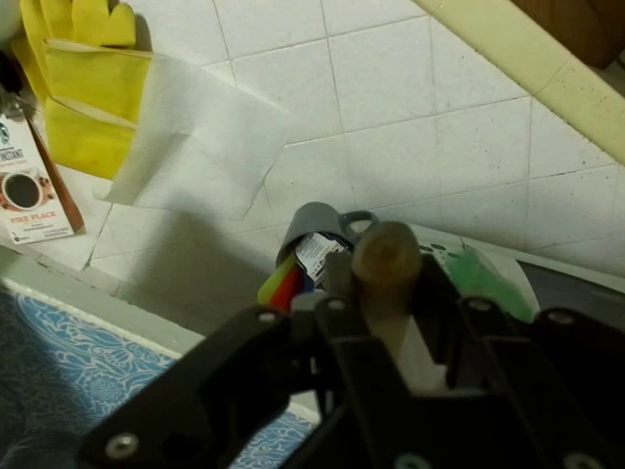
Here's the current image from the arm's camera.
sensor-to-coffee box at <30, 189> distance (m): 0.568
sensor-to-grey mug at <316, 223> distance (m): 0.547
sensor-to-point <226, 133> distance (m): 0.558
